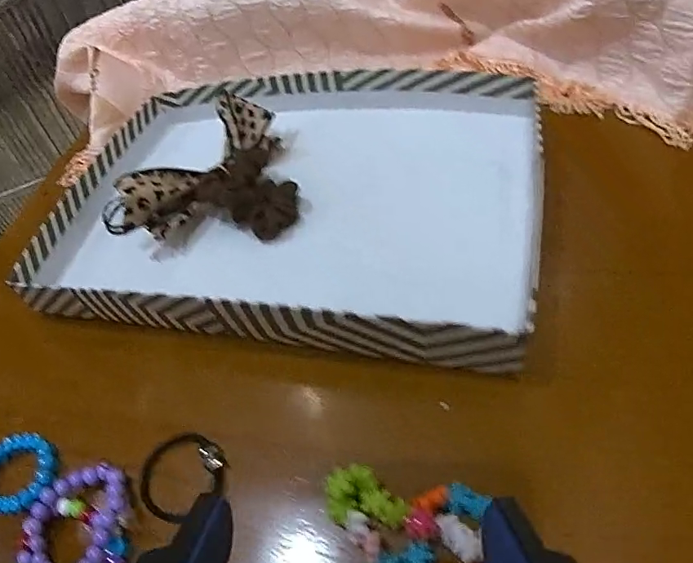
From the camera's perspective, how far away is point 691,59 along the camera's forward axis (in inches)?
11.43

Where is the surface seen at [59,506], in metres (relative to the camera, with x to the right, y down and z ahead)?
(-0.149, 0.108, 0.206)

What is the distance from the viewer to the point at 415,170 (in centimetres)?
32.4

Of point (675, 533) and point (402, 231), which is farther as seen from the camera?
point (402, 231)

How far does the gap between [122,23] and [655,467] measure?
57.3 centimetres

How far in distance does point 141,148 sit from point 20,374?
0.737 ft

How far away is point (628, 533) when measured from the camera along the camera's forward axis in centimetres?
15.8

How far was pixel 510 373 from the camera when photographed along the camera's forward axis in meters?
0.22

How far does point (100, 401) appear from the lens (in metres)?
0.26

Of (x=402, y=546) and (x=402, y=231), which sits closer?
(x=402, y=546)

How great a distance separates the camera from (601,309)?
0.757 feet

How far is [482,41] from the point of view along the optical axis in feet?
1.34

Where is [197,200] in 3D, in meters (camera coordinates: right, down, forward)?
(-0.097, -0.056, 0.318)

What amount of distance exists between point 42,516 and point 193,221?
214 mm

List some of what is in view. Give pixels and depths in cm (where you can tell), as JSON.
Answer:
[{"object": "purple bead bracelet", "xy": [78, 537]}, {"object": "multicoloured bead chain", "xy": [408, 562]}, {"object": "black hair tie", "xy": [177, 479]}, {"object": "striped tray", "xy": [293, 319], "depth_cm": 22.5}]

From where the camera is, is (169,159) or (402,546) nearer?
(402,546)

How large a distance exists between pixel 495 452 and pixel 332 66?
38.7cm

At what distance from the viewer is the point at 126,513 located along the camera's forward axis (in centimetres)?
20.5
